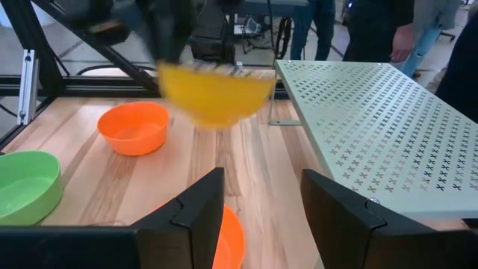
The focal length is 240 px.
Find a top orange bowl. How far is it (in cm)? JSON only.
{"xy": [133, 122], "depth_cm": 46.6}
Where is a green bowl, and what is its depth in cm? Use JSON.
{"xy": [30, 175], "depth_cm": 35.5}
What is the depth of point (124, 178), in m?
0.373
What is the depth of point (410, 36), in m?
1.037
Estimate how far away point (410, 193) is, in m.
0.205
